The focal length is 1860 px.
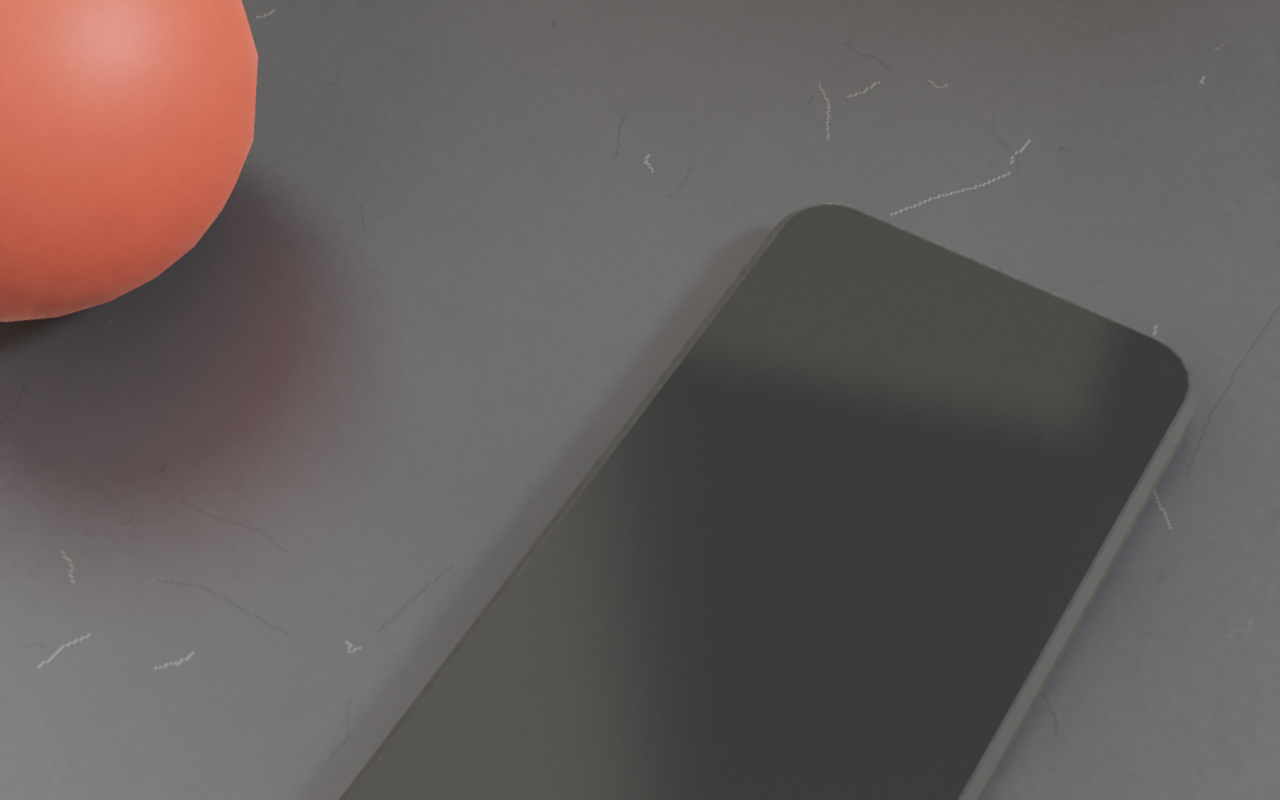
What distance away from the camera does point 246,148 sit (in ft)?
0.98

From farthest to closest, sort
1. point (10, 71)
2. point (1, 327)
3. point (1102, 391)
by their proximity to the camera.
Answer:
1. point (1, 327)
2. point (1102, 391)
3. point (10, 71)

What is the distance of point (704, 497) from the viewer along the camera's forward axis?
0.908 feet

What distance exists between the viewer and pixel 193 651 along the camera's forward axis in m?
0.28

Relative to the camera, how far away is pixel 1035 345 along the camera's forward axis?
0.952 ft

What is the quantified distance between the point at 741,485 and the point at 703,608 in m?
0.02

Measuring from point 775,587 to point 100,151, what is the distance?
116mm

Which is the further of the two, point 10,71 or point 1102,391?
point 1102,391

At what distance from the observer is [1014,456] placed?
0.28 meters

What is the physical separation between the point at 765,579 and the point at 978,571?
0.101 feet

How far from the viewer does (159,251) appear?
0.946 feet

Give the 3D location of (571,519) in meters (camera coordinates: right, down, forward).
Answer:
(-0.010, 0.018, 0.275)

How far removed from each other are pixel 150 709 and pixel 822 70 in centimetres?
16.3

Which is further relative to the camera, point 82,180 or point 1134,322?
point 1134,322

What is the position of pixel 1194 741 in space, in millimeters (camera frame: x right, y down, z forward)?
(78, 48, 260)

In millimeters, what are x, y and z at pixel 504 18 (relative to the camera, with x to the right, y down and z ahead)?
(-26, -72, 350)

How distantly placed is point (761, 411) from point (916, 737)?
0.06 metres

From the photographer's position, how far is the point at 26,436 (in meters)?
0.30

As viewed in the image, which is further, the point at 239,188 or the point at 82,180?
the point at 239,188

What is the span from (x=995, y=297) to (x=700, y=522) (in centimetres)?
6.3

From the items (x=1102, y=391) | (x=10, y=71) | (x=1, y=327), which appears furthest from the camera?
(x=1, y=327)

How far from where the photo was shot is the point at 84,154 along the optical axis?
10.50 inches

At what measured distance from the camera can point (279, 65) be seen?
0.34m
